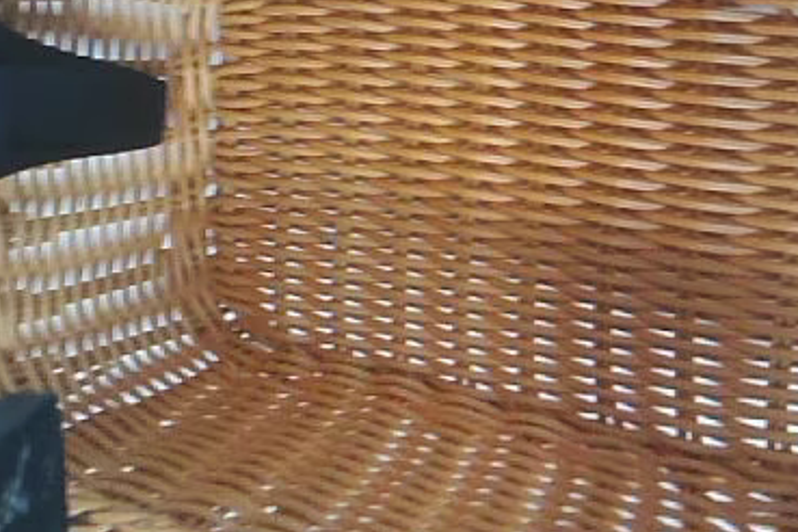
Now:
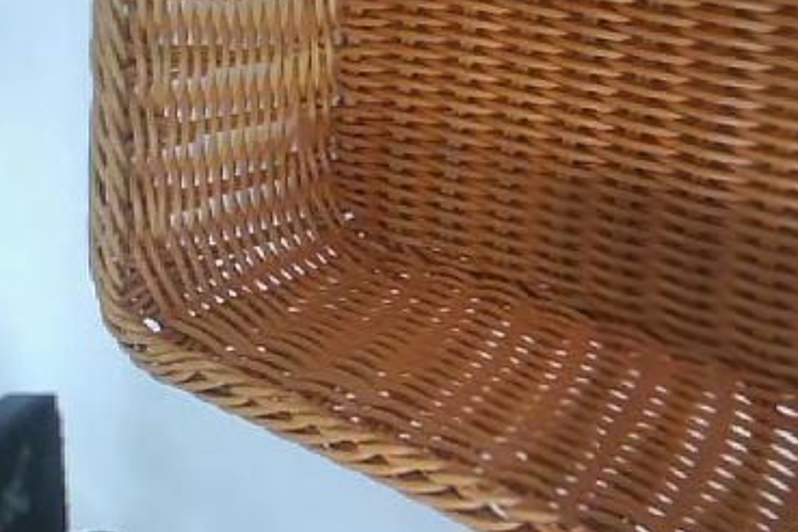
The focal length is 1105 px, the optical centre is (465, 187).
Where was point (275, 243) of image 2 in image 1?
[146, 350]
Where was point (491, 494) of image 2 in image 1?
out of view
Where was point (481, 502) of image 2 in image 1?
out of view
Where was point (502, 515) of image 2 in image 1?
out of view
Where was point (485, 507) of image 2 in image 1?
out of view
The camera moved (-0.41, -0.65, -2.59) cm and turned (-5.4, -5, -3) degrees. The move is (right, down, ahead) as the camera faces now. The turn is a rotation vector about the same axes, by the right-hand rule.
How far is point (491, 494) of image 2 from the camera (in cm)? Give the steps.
Same point in image 1: out of view, so can't triangulate
Depth ≈ 25.7 cm
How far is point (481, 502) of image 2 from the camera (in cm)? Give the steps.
Same point in image 1: out of view, so can't triangulate
Depth ≈ 25.6 cm
